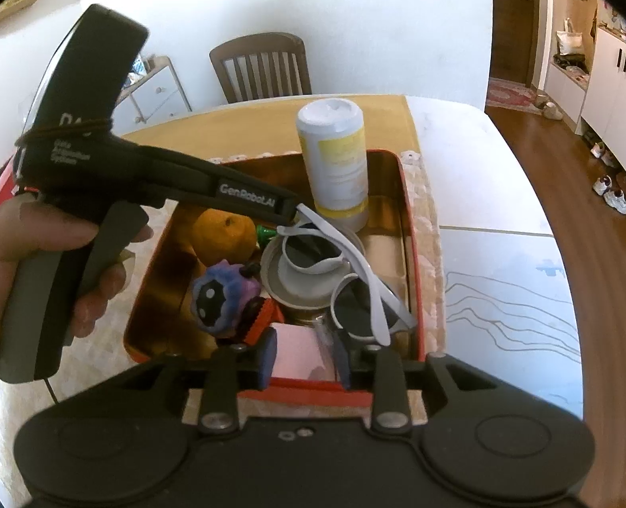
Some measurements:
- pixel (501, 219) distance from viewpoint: 247 millimeters
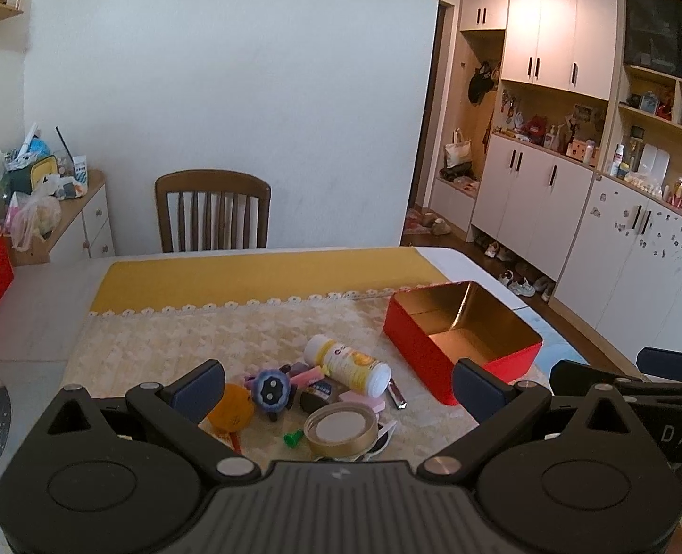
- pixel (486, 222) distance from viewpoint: 2665 millimeters
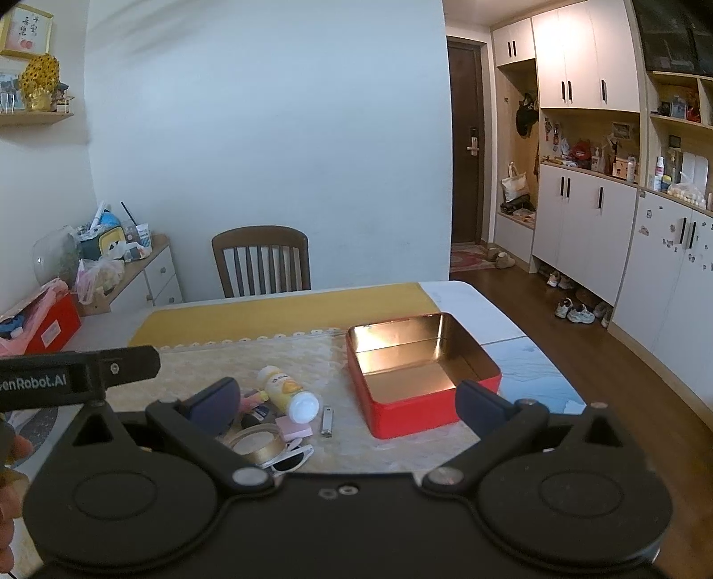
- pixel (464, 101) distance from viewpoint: 2584 millimeters
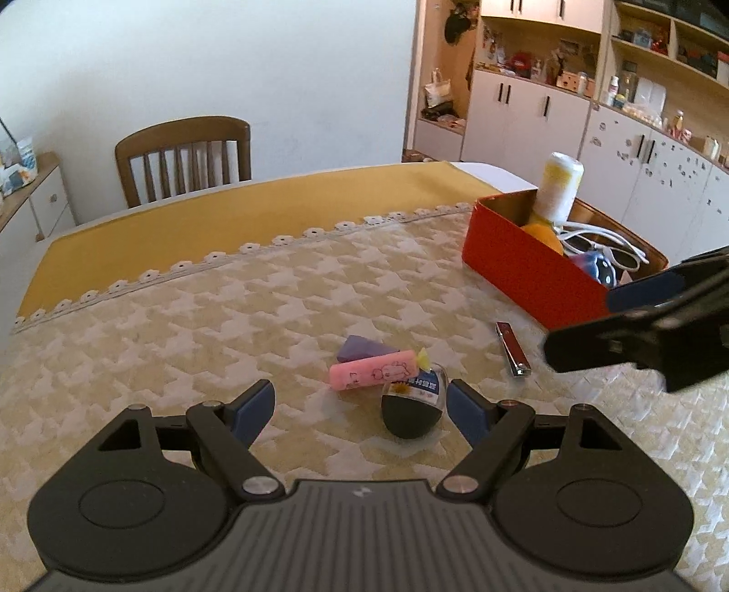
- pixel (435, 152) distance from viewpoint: 2773 millimeters
